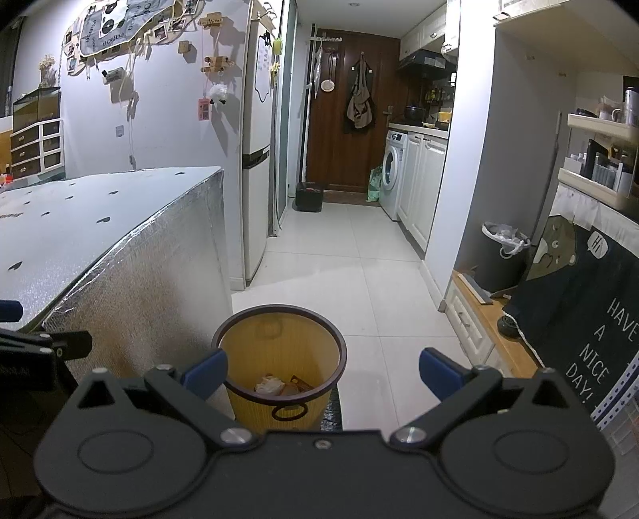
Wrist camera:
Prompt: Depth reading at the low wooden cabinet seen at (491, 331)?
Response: 1011 mm.

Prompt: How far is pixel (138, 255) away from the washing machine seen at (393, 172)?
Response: 2523 mm.

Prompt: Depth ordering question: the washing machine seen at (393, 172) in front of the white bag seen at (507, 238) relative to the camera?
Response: No.

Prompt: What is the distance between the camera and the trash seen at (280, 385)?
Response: 609 mm.

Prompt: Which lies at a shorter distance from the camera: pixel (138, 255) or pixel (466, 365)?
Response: Pixel (138, 255).

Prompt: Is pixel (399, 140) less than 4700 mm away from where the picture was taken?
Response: Yes.

